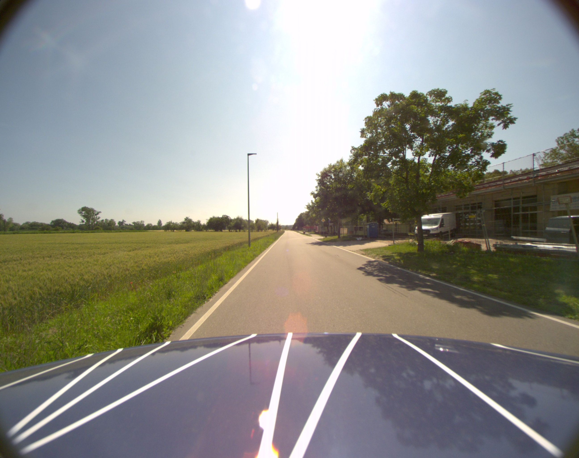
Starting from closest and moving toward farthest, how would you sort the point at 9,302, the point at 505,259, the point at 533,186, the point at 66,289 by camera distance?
the point at 9,302
the point at 66,289
the point at 505,259
the point at 533,186

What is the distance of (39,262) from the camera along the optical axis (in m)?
8.79

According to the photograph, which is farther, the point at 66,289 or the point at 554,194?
the point at 554,194

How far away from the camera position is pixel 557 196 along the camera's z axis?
49.8 feet

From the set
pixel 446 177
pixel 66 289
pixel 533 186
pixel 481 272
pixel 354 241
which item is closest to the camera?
pixel 66 289

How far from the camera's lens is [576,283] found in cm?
495

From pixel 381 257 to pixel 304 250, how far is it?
19.0ft

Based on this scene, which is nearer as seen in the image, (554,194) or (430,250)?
(430,250)

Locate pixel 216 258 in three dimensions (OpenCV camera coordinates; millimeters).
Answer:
(-4410, 1592, 12056)

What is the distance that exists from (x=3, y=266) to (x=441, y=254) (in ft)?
62.8

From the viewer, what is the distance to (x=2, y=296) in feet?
13.2

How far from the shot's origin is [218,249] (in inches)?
505

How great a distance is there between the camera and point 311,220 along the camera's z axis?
70.8 m

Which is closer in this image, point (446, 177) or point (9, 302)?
point (9, 302)

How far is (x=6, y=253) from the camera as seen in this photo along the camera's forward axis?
40.1 feet

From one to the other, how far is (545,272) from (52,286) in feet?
41.7

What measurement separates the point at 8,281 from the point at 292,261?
31.0 ft

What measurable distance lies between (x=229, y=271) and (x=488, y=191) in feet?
74.2

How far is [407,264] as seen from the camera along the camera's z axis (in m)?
9.22

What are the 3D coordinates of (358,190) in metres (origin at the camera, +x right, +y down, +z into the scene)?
(9.82, -5.81, 29.37)

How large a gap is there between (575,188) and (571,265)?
1554cm

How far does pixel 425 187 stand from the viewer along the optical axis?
9.91m

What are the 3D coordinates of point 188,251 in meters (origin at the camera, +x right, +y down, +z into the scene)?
(-5.80, 1.13, 11.50)
